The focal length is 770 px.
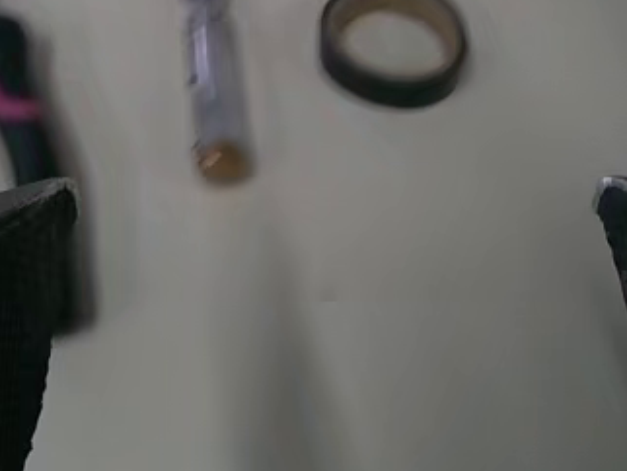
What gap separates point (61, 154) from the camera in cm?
19.7

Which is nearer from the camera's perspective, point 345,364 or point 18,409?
point 18,409

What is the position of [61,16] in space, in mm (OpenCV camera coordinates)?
(-75, -65, 218)

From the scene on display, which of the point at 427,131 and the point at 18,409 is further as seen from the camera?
the point at 427,131

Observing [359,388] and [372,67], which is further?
[372,67]

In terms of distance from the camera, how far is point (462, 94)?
0.696 ft

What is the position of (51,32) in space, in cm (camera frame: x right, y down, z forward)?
(-7.7, -6.0, 21.5)

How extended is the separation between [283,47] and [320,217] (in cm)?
5.6

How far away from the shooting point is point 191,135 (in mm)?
202

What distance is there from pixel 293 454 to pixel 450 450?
33mm

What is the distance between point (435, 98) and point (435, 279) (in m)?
0.053

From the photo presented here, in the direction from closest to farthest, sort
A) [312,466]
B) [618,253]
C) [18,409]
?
[18,409], [618,253], [312,466]

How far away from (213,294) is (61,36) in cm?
9.3

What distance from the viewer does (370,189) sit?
0.648 feet

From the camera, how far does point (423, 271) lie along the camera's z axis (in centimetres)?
18.8

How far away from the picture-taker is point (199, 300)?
18.2 centimetres

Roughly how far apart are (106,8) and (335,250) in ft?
0.337

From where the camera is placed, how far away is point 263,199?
7.67 inches

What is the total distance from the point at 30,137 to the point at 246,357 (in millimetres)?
76

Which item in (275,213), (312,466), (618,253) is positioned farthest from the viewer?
(275,213)

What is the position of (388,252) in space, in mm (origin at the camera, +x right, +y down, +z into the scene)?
(18, 3, 190)

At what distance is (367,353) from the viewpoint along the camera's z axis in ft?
0.586

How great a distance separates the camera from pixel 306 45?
0.217 meters
